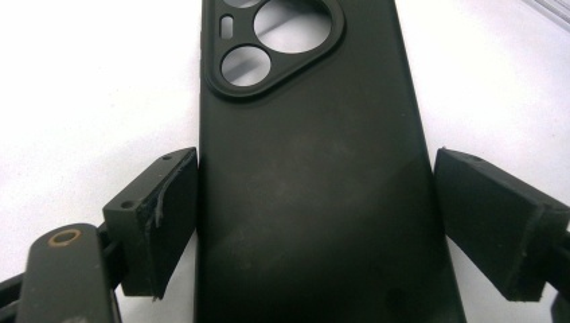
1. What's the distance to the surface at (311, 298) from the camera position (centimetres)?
7.6
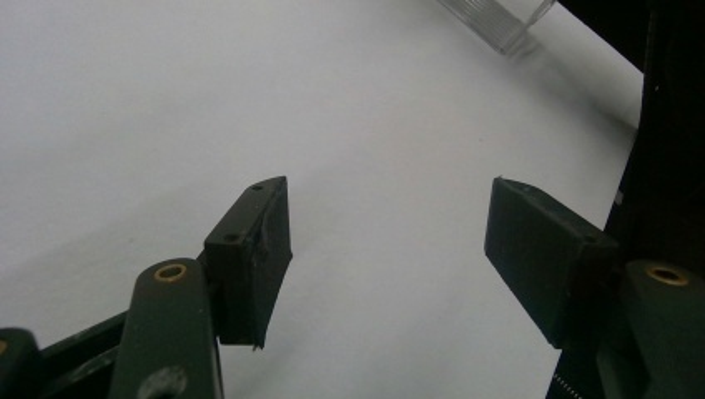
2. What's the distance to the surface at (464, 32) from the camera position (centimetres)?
33.7
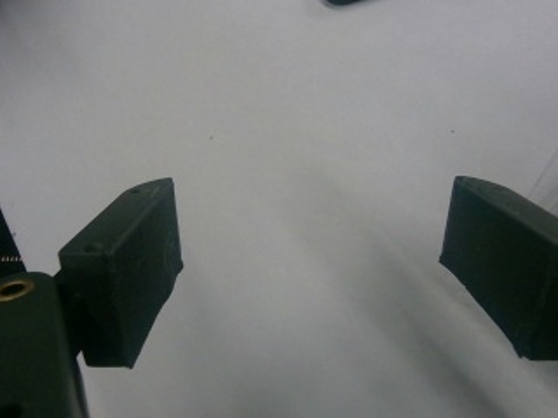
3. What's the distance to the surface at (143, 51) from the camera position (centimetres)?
23.8
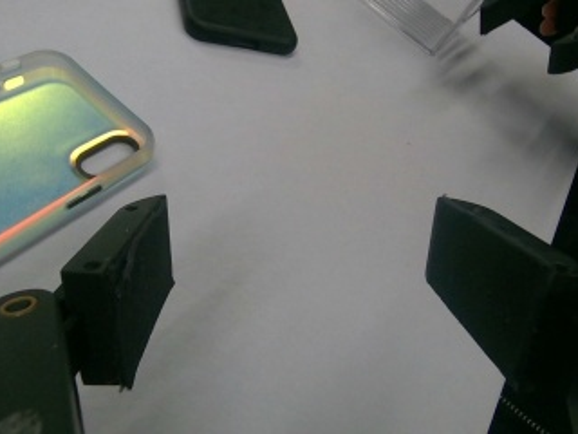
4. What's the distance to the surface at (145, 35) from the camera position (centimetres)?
21.7
